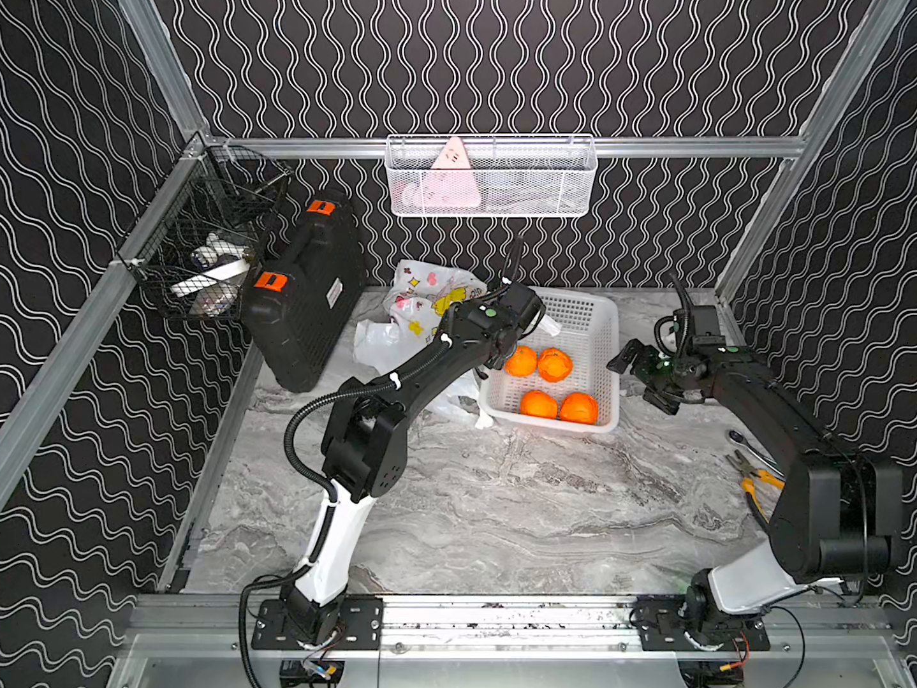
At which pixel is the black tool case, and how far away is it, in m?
(298, 310), 0.898 m
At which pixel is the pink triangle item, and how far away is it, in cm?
(451, 182), 88.0 cm
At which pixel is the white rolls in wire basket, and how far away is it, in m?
(221, 265), 0.768 m
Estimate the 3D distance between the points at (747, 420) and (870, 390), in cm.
39.8
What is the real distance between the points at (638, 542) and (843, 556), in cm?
42.2
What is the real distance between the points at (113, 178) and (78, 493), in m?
0.460
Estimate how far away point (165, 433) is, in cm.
85.3
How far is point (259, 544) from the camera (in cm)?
84.2
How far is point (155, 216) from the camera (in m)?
0.787
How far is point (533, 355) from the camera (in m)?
1.033
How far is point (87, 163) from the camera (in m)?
0.664
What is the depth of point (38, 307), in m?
0.596
